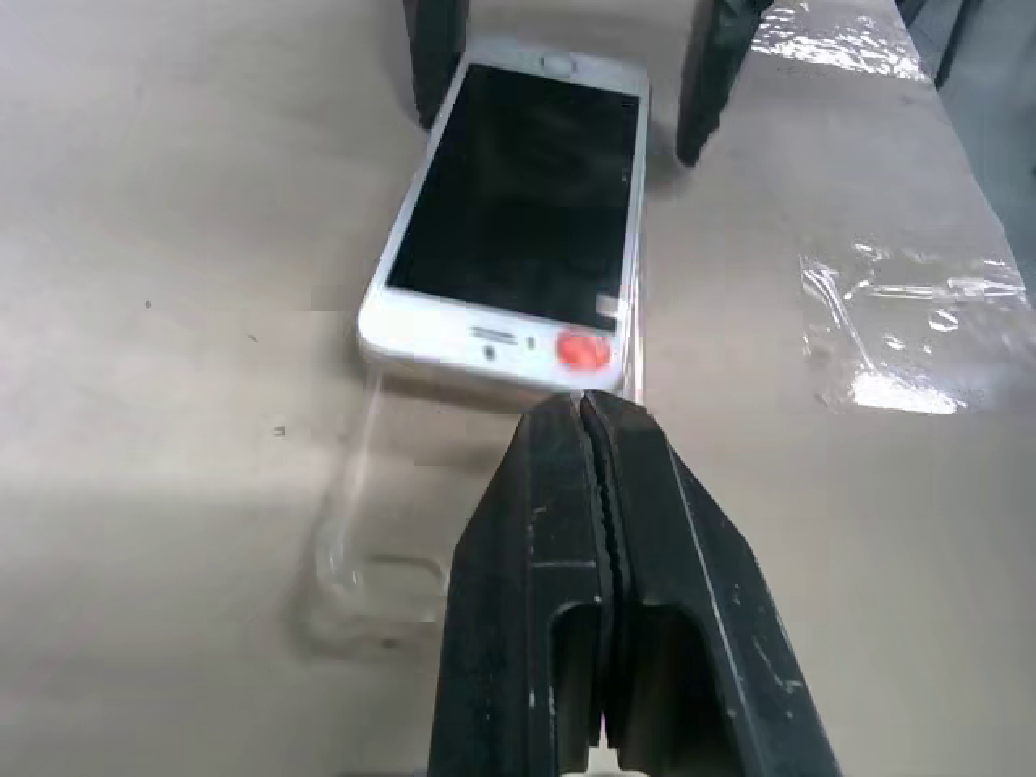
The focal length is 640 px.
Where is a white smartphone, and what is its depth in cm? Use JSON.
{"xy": [505, 271], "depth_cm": 13.8}
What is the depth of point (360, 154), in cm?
17.2
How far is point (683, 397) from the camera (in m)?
0.142
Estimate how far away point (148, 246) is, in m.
0.148
